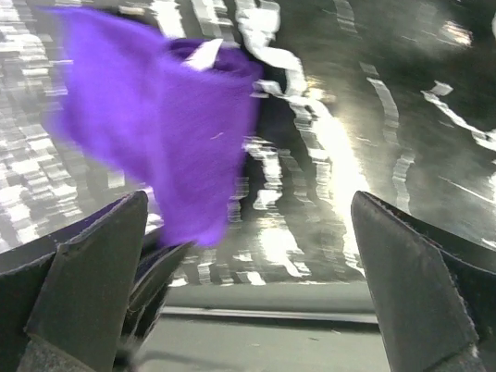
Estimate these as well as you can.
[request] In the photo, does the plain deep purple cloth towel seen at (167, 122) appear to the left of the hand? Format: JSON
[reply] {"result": true}
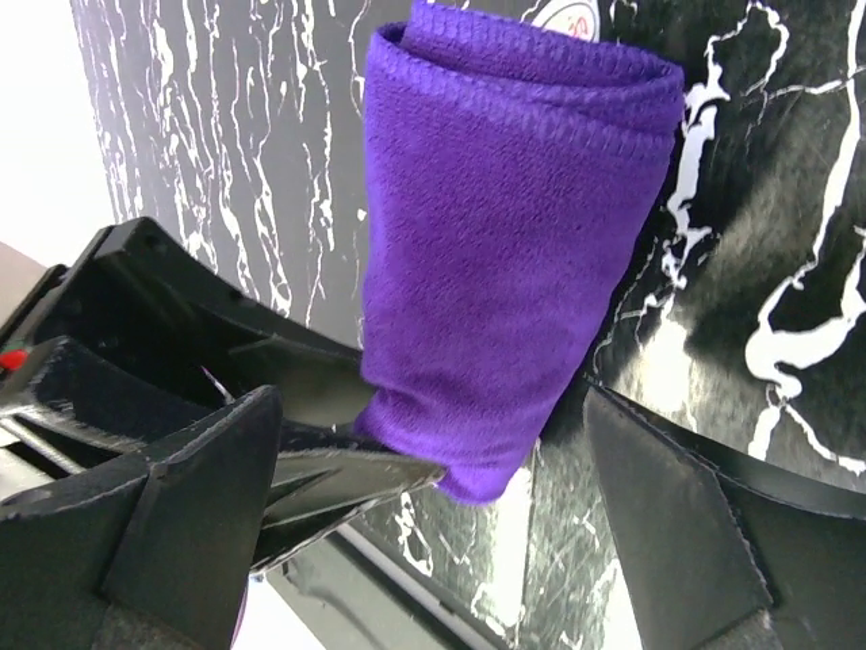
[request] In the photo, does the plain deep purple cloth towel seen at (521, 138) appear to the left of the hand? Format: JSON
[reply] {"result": false}
